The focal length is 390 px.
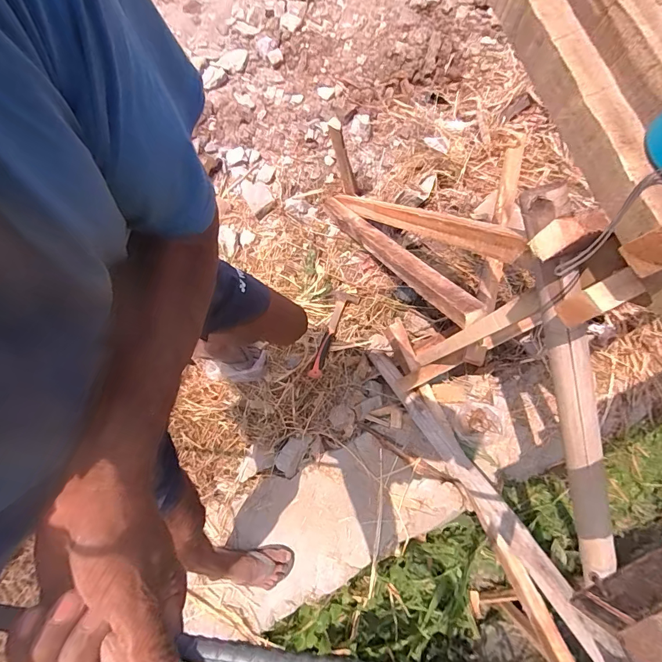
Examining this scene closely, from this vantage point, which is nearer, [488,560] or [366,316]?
[366,316]

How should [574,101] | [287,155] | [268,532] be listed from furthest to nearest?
[287,155], [268,532], [574,101]

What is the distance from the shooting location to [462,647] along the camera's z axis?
58.03 inches

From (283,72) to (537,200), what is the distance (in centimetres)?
157.0

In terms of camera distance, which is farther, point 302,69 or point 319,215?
point 302,69

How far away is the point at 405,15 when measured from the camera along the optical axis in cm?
169.1

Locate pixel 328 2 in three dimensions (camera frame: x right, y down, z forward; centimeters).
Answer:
(-0.9, -144.5, 169.9)

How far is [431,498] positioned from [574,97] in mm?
1064

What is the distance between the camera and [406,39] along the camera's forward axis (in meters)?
1.662

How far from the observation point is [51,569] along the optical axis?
234 mm

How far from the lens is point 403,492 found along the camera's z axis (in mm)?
1156

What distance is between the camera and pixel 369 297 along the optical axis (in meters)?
1.327

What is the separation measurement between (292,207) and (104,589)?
140.2 cm

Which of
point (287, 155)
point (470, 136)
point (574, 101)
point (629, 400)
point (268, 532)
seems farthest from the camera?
point (287, 155)

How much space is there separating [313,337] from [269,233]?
0.455m

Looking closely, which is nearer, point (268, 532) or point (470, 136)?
point (268, 532)

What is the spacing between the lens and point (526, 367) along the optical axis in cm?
126.3

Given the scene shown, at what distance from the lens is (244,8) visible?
1.721m

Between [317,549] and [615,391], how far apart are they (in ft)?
3.478

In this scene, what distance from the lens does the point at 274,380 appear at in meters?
1.244

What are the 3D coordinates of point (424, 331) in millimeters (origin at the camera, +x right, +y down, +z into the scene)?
(322, 3, 1326)

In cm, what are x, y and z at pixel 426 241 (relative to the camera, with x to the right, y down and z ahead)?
(31.9, -29.7, 128.8)

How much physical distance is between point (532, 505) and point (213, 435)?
1.509m
